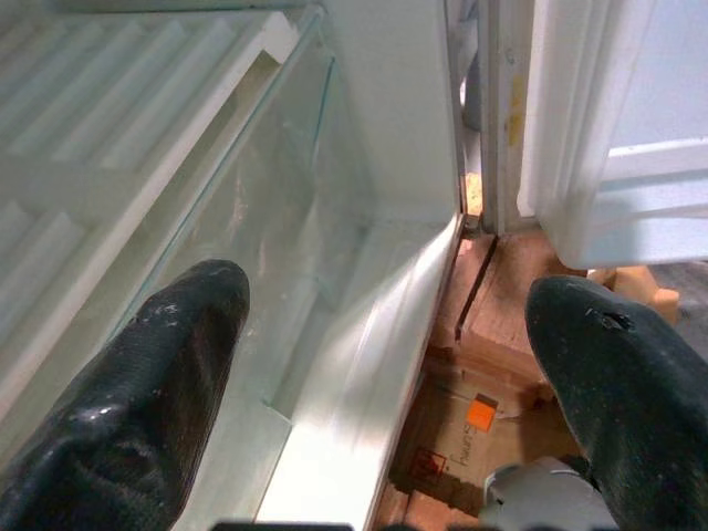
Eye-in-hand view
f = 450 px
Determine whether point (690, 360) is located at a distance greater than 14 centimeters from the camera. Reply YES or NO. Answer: NO
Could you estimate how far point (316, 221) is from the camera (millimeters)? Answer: Its depth is about 375 millimeters.
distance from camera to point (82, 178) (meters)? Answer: Somewhere near 0.207 meters.
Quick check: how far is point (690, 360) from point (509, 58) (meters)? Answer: Around 0.286 meters.
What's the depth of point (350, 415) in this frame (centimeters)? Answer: Somewhere near 37.4 centimeters.
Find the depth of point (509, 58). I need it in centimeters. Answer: I'd say 30.1 centimeters.
